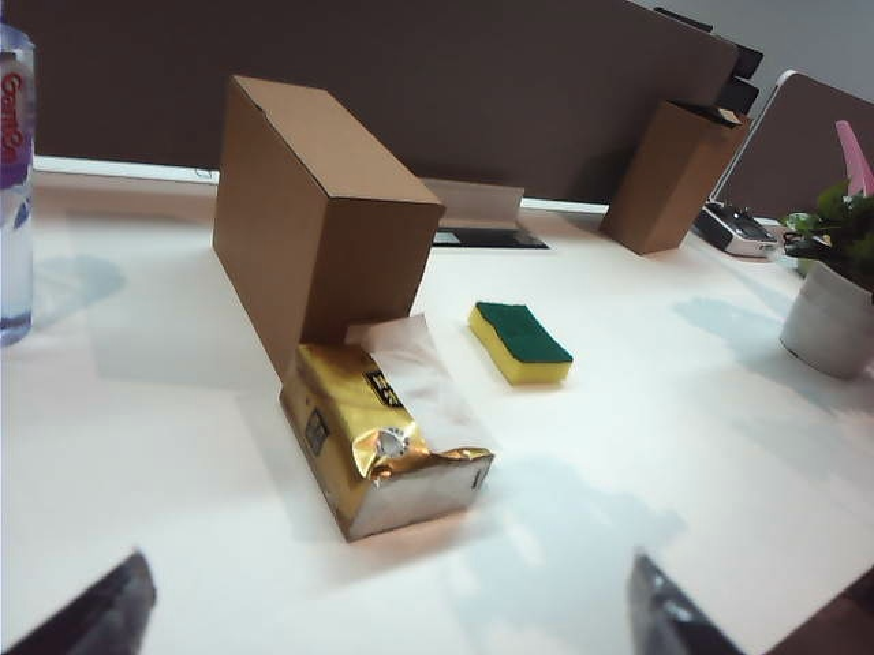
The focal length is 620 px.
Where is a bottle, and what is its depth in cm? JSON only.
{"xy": [17, 48], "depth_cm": 34.0}
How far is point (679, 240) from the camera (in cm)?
116.6
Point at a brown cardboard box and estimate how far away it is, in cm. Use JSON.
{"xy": [325, 225], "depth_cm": 41.1}
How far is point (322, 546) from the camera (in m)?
0.39
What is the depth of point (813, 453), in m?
0.69
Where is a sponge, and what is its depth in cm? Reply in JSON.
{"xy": [529, 358], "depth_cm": 60.2}
